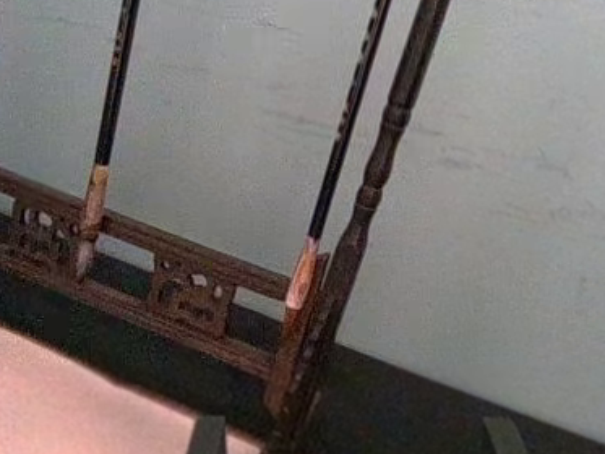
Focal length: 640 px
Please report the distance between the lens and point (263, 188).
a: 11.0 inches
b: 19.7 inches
b

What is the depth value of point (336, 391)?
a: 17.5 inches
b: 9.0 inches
a

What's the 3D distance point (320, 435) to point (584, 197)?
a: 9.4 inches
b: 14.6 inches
a

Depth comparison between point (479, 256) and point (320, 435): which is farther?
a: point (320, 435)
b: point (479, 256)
b

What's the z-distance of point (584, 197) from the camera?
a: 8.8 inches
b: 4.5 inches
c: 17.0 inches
c

